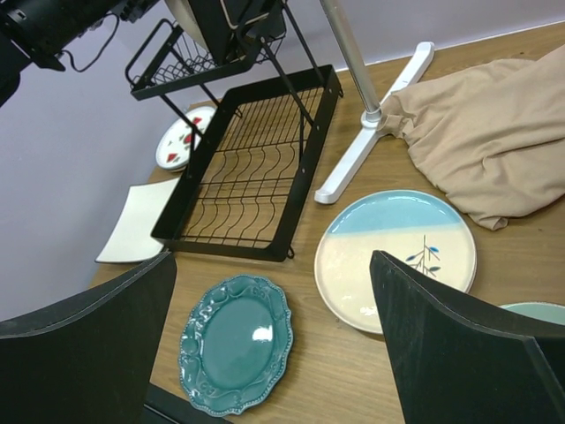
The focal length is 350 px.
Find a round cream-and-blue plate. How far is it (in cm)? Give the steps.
Position in the image: (410, 224)
Opposite edges: (320, 291), (462, 221)
Apparent size = √((462 − 320)² + (291 − 221)²) = 158 px
True size ≈ 20.7 cm
Distance from the camera = focal length × true size / apparent size = 350 × 20.7 / 158 = 45.9 cm
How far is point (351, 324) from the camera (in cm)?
43.2
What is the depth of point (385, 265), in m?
0.127
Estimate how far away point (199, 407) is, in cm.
47.5
